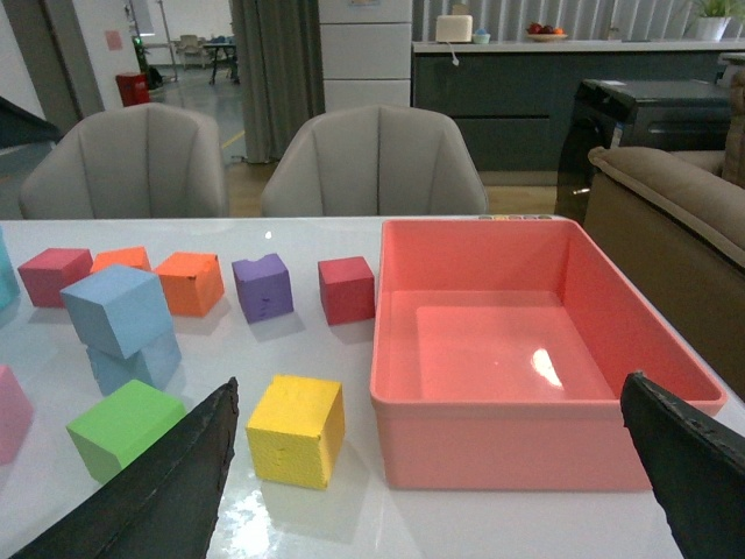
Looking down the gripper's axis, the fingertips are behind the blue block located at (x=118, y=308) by 26.8 cm.
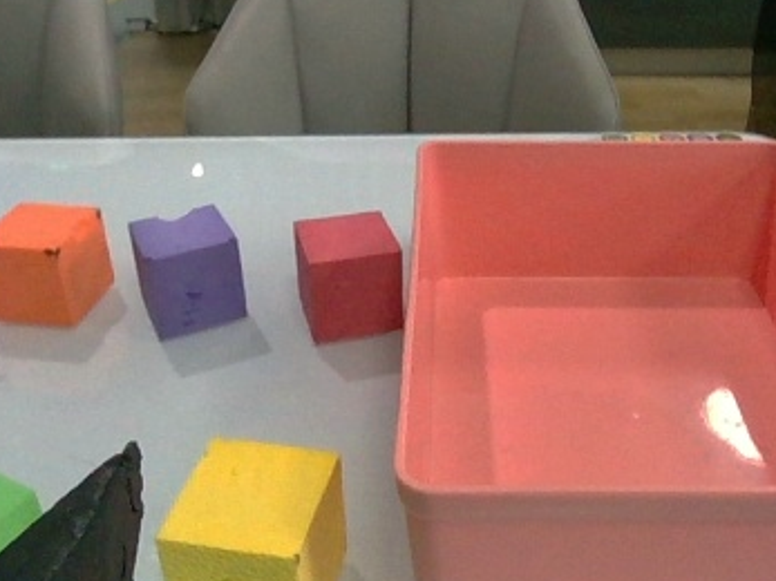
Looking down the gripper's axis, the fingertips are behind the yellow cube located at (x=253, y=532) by 17.6 cm.
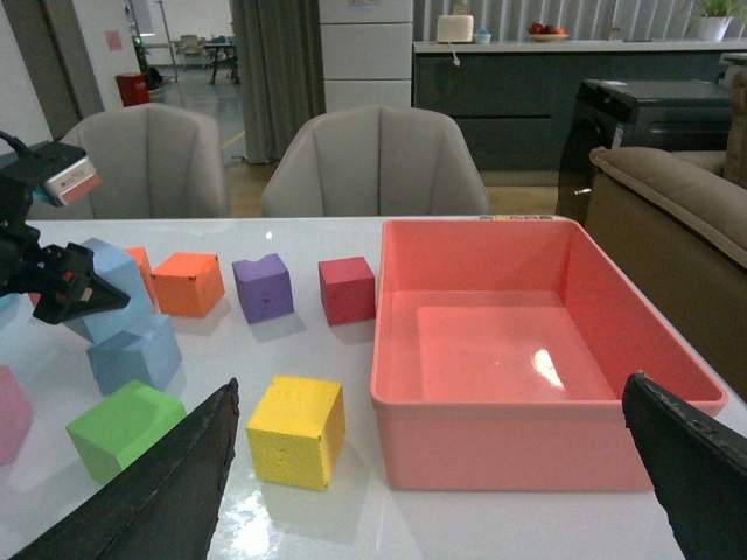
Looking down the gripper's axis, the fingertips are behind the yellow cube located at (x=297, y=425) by 17.5 cm.
